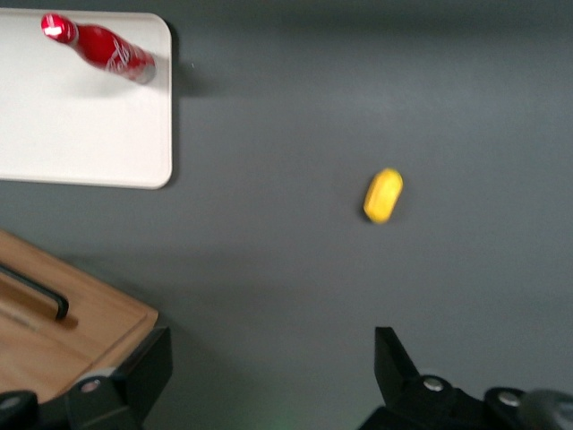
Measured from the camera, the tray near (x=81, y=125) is 56.1 cm away.
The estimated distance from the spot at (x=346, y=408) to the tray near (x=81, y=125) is 67.6 cm.
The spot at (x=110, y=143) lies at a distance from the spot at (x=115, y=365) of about 34.1 cm.
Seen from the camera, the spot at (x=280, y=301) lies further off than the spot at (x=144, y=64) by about 9.3 cm.
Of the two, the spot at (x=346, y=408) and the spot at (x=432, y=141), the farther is the spot at (x=346, y=408).
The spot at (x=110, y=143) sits 56.4 cm from the camera.
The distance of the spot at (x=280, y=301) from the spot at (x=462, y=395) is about 51.6 cm.
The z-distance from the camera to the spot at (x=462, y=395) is 9.9 cm.
